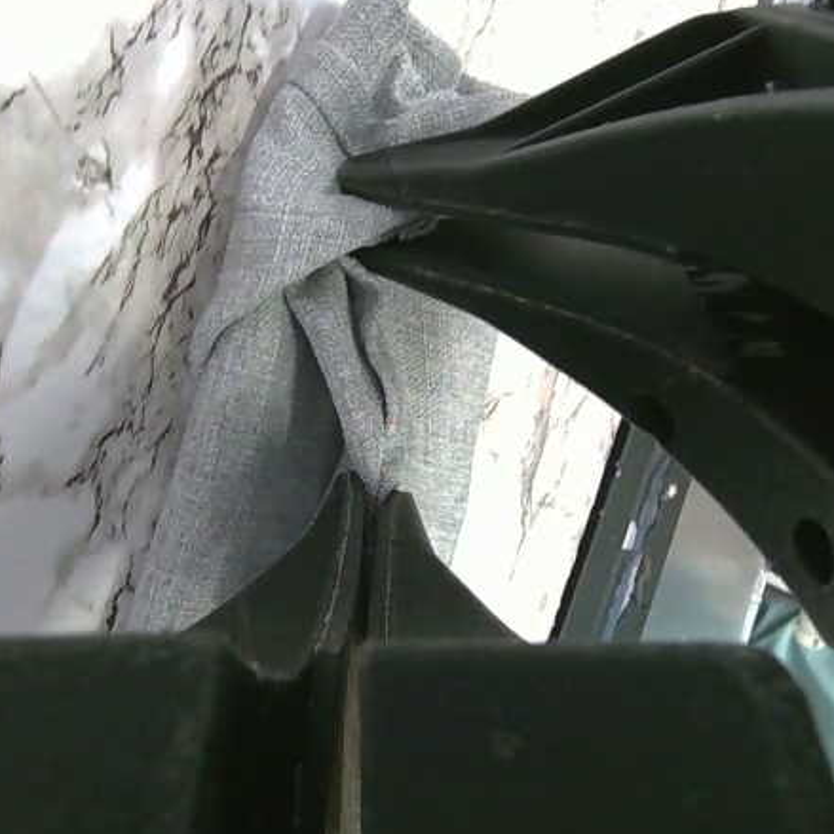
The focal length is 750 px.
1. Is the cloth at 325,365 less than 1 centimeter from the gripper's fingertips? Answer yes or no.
no
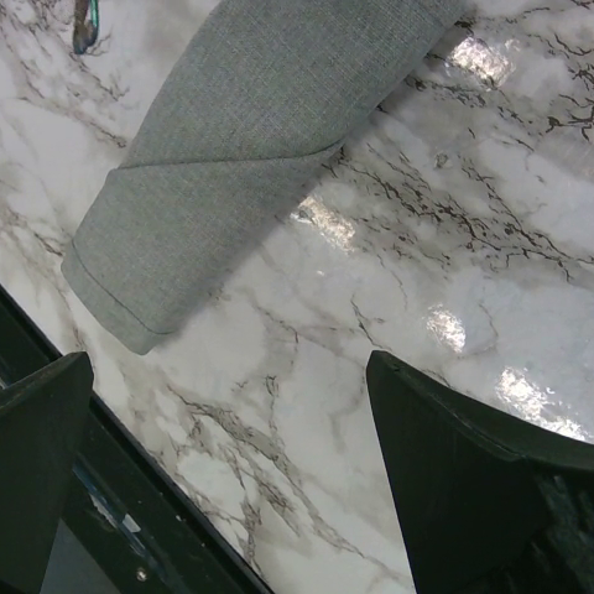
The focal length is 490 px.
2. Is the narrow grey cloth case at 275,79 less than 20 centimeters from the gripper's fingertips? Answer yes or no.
yes
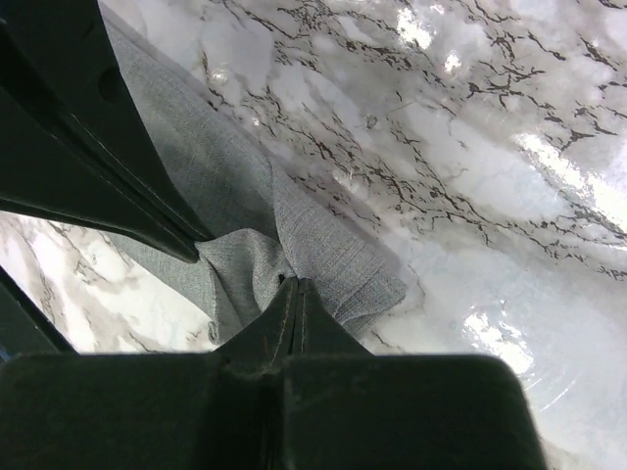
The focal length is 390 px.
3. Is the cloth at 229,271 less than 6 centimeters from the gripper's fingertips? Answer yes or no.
yes
